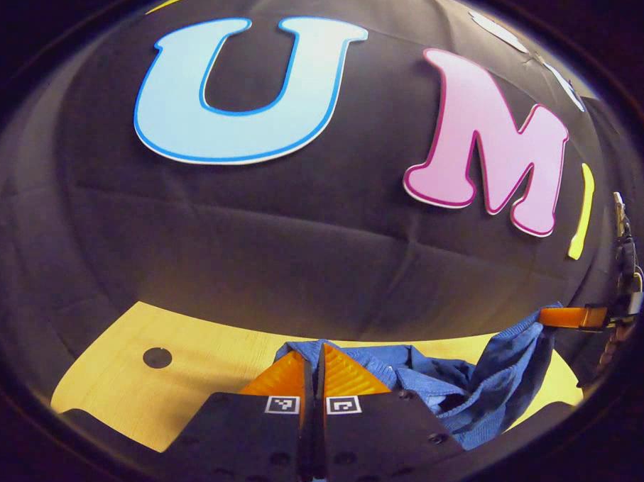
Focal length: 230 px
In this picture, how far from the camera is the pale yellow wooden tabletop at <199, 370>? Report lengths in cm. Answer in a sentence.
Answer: It's about 28.3cm away.
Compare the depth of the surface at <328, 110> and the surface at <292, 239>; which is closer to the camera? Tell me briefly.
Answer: Should be the surface at <328, 110>.
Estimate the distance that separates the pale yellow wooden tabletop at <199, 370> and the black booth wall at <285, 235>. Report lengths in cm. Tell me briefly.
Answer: ~30.0cm
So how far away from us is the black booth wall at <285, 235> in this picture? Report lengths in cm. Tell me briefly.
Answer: Looks like 30.7cm.
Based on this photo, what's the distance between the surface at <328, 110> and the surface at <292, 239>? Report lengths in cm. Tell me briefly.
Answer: 19.7cm
